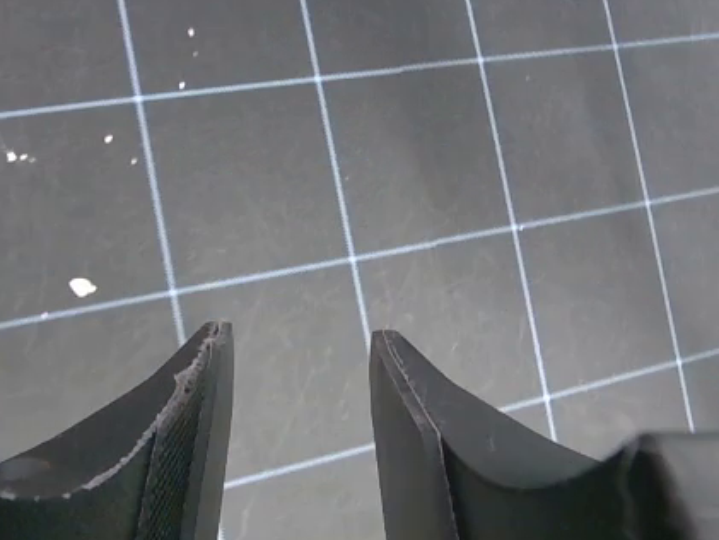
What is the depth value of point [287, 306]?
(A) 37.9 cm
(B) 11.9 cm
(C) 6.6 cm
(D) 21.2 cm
(A) 37.9 cm
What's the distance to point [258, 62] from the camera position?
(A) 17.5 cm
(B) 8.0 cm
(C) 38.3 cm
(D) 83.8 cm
(C) 38.3 cm
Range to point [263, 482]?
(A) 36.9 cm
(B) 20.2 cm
(A) 36.9 cm
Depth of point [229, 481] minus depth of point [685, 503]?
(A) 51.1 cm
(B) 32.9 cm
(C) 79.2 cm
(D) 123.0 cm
(B) 32.9 cm
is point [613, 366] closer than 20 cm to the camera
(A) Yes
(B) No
(B) No
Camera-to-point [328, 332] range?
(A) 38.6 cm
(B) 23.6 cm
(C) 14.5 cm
(A) 38.6 cm
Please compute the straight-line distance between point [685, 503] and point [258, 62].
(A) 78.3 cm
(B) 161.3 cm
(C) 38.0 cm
(C) 38.0 cm
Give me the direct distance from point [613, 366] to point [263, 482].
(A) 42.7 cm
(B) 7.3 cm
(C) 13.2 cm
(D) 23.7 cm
(D) 23.7 cm
